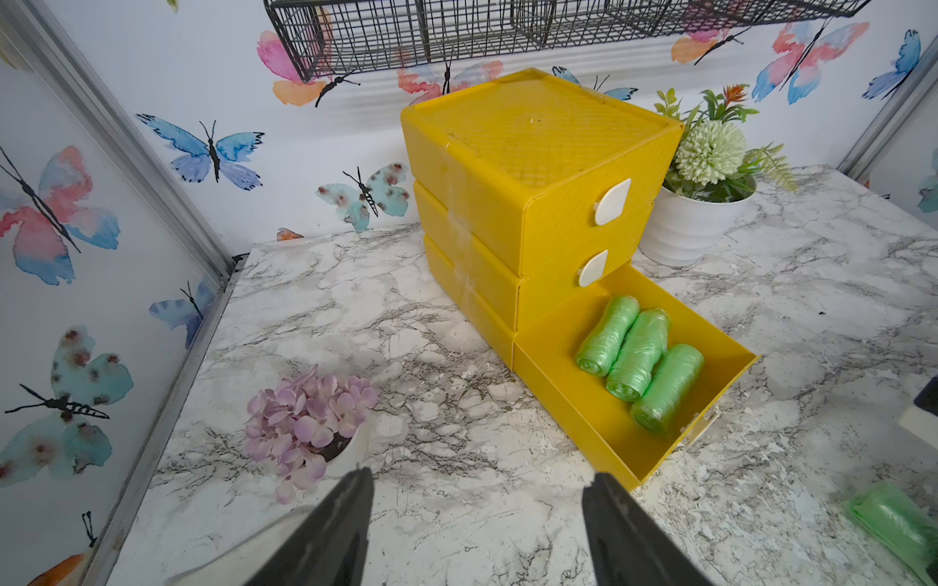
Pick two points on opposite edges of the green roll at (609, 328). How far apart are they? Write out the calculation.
Real span ≈ 10.3 cm
Edges: (587, 372), (626, 296)
Span in pixels = sqrt((626 - 587)^2 + (372 - 296)^2) = 85 px
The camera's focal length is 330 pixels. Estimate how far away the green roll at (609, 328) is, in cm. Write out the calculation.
Distance = focal length * real span / span in pixels = 330 * 10.3 / 85 = 40.0 cm
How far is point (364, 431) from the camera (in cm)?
36.0
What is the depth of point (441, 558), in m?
0.288
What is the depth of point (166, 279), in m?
0.471
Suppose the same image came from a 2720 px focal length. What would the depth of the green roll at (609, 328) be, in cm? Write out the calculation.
Distance = focal length * real span / span in pixels = 2720 * 10.3 / 85 = 329.6 cm
